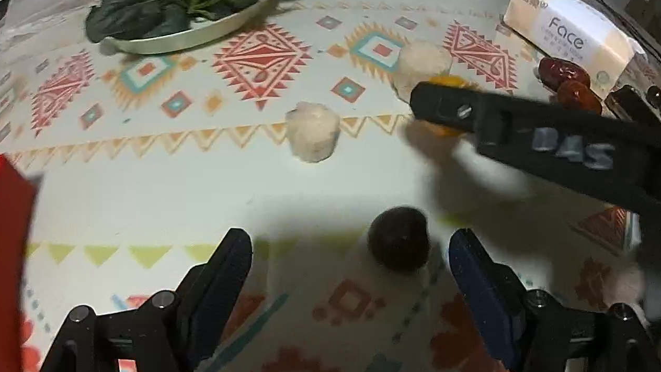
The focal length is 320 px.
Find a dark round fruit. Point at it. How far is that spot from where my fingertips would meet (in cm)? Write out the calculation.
Where the fingertips would meet: at (350, 230), depth ~ 13.1 cm
Dark round fruit: at (399, 245), depth ~ 12.3 cm
Forward = object depth - fingertip depth = 12.3 - 13.1 = -0.8 cm
Right of the fingertips ~ 1.9 cm
Down from the fingertips ~ 0.4 cm
Distance = sqrt(forward**2 + right**2 + down**2) = sqrt((-0.8)**2 + 1.9**2 + 0.4**2) = 2.1 cm
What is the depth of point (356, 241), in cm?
14.3
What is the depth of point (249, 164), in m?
0.163
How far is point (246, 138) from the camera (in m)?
0.174
